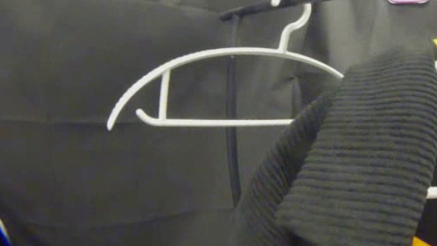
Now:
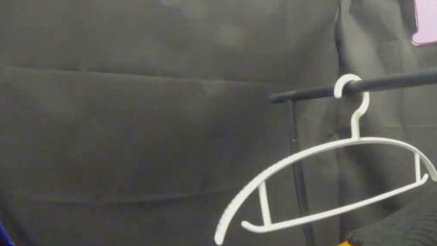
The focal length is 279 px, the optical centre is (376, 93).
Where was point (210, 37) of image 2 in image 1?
out of view
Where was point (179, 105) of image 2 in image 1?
[143, 29]
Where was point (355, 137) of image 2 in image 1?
[281, 49]
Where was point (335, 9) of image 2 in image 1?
out of view
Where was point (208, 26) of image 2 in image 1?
out of view
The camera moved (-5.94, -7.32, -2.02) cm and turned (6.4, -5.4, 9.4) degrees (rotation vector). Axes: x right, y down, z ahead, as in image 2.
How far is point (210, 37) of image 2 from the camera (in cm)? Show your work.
In image 1: out of view, so can't triangulate
Depth by eye ≈ 81.5 cm
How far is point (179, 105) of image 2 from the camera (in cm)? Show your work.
In image 1: (143, 29)
Lens distortion: too large to triangulate
Depth by eye ≈ 69.4 cm
